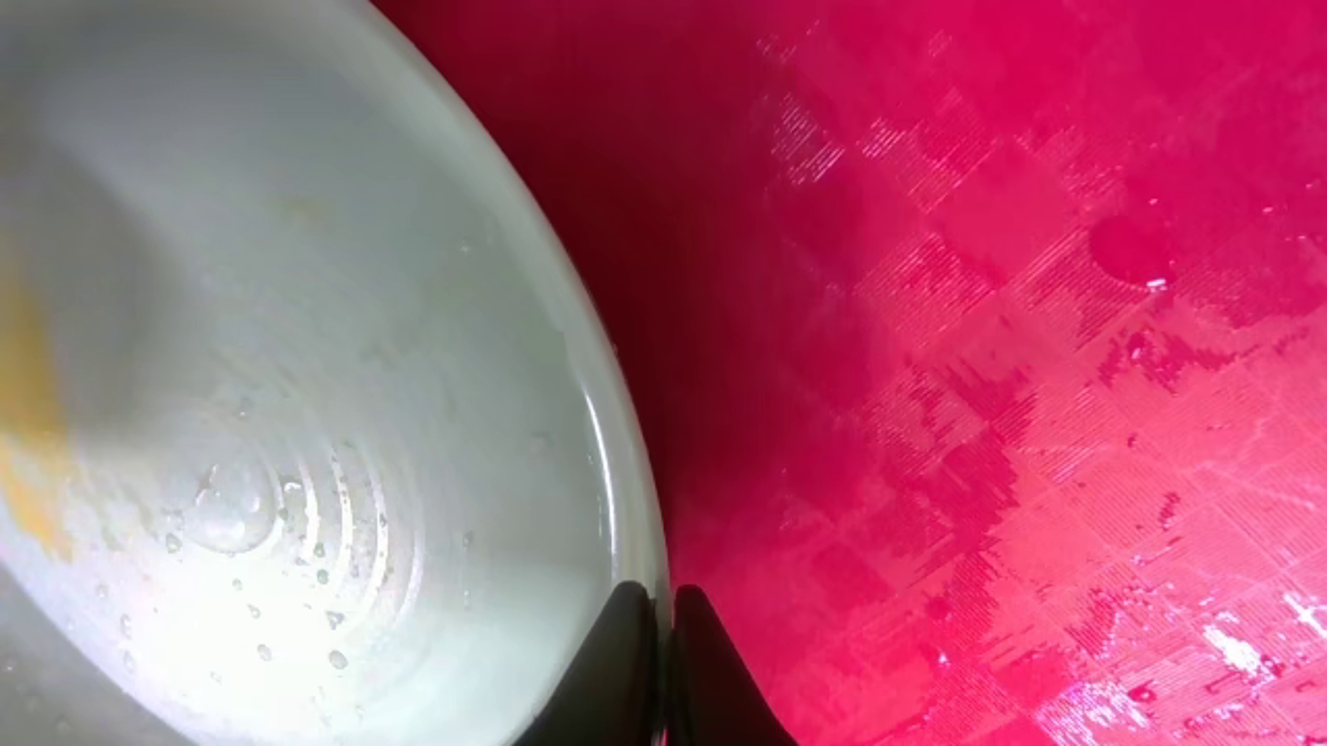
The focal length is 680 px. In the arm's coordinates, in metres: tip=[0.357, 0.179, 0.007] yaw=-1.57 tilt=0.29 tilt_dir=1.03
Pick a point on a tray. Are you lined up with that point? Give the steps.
Tray: at (996, 311)
Going straight down, the gripper lands at: (680, 561)
Error right in the picture ≈ 0.041 m
Error up in the picture ≈ 0.043 m
Picture right, in the arm's axes = (cos(yaw), sin(yaw)) = (cos(-1.57), sin(-1.57)) = (0.001, -1.000)
Picture up, in the arm's axes = (-sin(yaw), cos(yaw)) = (1.000, 0.001)
Move = error right × picture right + error up × picture up = 0.041 × (0.001, -1.000) + 0.043 × (1.000, 0.001) = (0.043, -0.041) m
Target = tip + move = (0.357, 0.179) + (0.043, -0.041) = (0.400, 0.138) m
Length of the move = √(0.043² + (-0.041)²) = 0.059 m
Lined up (within 0.02 m)? 0.059 ≥ 0.02, so no
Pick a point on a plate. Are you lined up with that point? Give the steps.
Plate: at (291, 332)
Going straight down, the gripper lands at: (680, 561)
Error right in the picture ≈ -0.065 m
Error up in the picture ≈ 0.035 m
Picture right, in the arm's axes = (cos(yaw), sin(yaw)) = (cos(-1.57), sin(-1.57)) = (0.001, -1.000)
Picture up, in the arm's axes = (-sin(yaw), cos(yaw)) = (1.000, 0.001)
Move = error right × picture right + error up × picture up = -0.065 × (0.001, -1.000) + 0.035 × (1.000, 0.001) = (0.035, 0.065) m
Target = tip + move = (0.357, 0.179) + (0.035, 0.065) = (0.392, 0.244) m
Length of the move = √(0.035² + 0.065²) = 0.074 m
Lined up (within 0.02 m)? 0.074 ≥ 0.02, so no
